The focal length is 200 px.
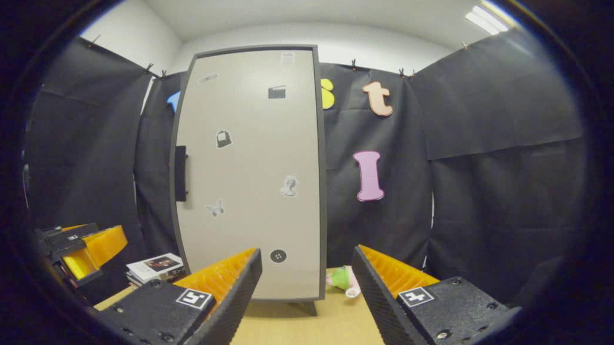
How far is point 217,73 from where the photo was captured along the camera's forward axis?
0.43 m

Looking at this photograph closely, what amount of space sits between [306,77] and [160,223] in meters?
1.17

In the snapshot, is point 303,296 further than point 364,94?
No

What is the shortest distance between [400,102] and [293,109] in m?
0.97

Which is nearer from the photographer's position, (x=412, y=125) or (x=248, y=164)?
(x=248, y=164)

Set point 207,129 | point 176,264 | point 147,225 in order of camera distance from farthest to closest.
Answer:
1. point 147,225
2. point 176,264
3. point 207,129

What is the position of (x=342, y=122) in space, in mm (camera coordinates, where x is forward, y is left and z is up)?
(1111, -216, 344)

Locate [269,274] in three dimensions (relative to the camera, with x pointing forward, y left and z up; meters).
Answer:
(0.425, 0.096, -0.304)

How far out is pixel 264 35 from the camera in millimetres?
1170

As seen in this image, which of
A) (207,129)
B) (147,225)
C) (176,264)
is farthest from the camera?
(147,225)

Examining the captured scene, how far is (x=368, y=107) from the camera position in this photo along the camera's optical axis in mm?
1100

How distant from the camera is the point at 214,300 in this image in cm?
6.4

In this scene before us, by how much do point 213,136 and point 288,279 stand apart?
0.46 m

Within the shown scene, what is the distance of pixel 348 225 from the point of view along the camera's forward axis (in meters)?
1.11

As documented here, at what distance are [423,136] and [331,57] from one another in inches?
36.10

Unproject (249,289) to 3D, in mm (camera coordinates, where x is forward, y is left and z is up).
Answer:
(103, 39, -91)

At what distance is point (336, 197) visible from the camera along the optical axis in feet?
3.62

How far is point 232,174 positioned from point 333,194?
0.77m

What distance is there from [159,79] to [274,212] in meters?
1.48

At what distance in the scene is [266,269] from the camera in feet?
1.39

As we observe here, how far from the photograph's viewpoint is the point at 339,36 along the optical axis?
1186 millimetres

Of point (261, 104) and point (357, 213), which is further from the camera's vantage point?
point (357, 213)

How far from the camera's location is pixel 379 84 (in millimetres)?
1091
